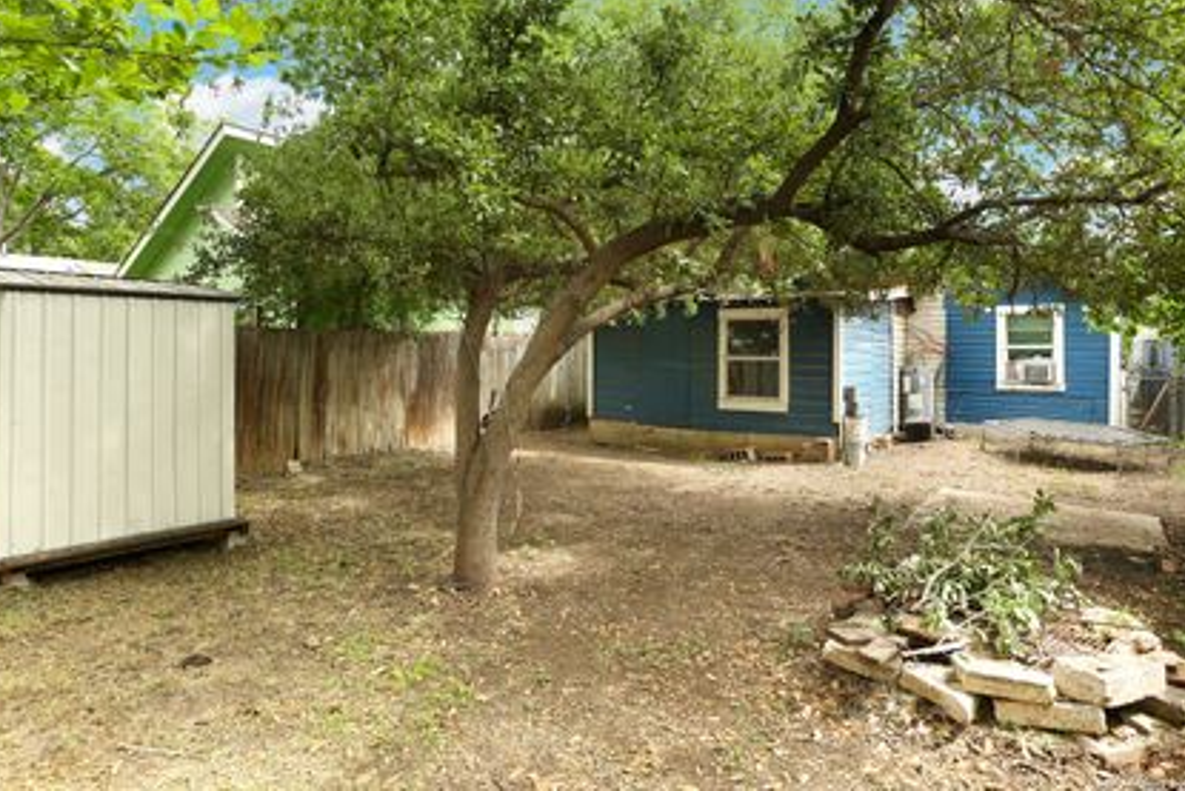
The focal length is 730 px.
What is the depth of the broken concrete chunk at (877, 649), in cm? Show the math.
Endpoints: (861, 656), (900, 646)
Real span ≈ 20.3 cm
Apparent span = √((900 - 861)² + (656 - 646)²) = 40 px
Distance from the camera = focal length · real span / apparent span = 730 · 20.3 / 40 = 370.5 cm
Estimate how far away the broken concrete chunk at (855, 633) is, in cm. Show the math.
Endpoints: (826, 632), (884, 632)
Real span ≈ 30.3 cm
Apparent span = 884 - 826 = 58 px
Distance from the camera = focal length · real span / apparent span = 730 · 30.3 / 58 = 381.4 cm
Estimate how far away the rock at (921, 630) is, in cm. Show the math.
Endpoints: (894, 621), (942, 637)
Real span ≈ 26.1 cm
Apparent span = √((942 - 894)² + (637 - 621)²) = 51 px
Distance from the camera = focal length · real span / apparent span = 730 · 26.1 / 51 = 373.6 cm
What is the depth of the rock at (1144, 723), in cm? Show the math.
Endpoints: (1123, 714), (1164, 733)
Real span ≈ 19.7 cm
Apparent span = √((1164 - 1123)² + (733 - 714)²) = 45 px
Distance from the camera = focal length · real span / apparent span = 730 · 19.7 / 45 = 319.6 cm
